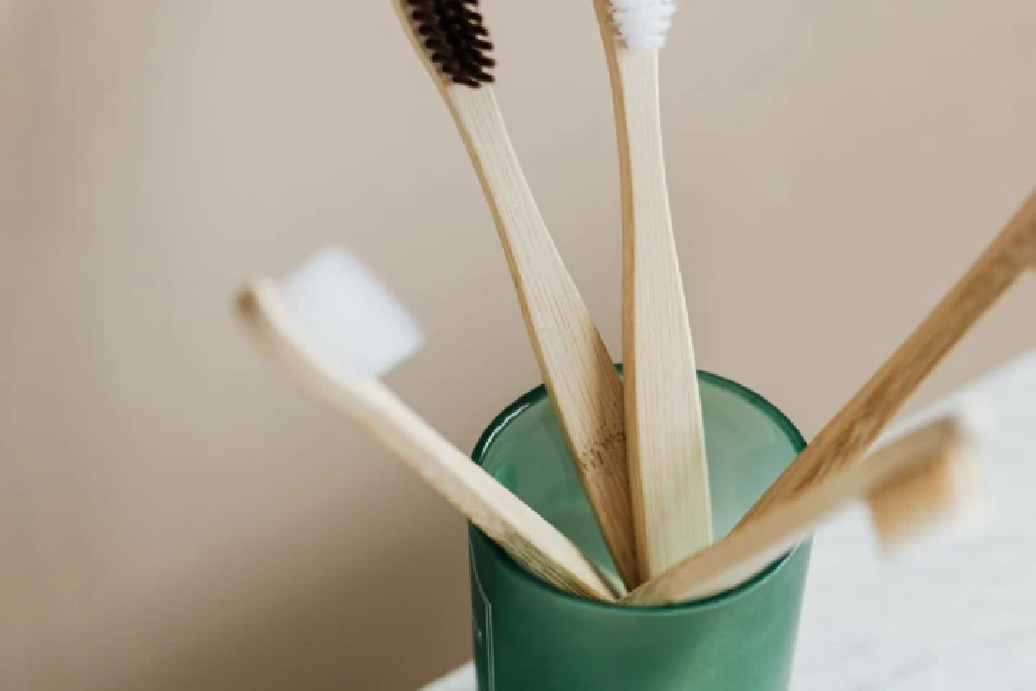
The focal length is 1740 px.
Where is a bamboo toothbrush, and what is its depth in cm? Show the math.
Pixel: (344, 376)
Edges: (269, 278), (592, 598)
Span in the image = √((592 - 269)² + (598 - 278)²) = 455 px
Actual span ≈ 7.6 cm
Distance = focal length · actual span / span in the image = 1740 · 7.6 / 455 = 29.1 cm
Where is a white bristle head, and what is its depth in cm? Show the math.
Pixel: (350, 314)
Edges: (297, 268), (403, 360)
Span in the image = √((403 - 297)² + (360 - 268)²) = 140 px
Actual span ≈ 2.3 cm
Distance = focal length · actual span / span in the image = 1740 · 2.3 / 140 = 28.6 cm
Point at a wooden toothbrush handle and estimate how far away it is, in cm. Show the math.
Pixel: (656, 340)
Edges: (635, 51), (674, 560)
Span in the image = √((674 - 635)² + (560 - 51)²) = 510 px
Actual span ≈ 11.0 cm
Distance = focal length · actual span / span in the image = 1740 · 11.0 / 510 = 37.5 cm
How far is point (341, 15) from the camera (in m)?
0.398
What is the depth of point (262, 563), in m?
0.483
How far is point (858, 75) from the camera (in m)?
0.514
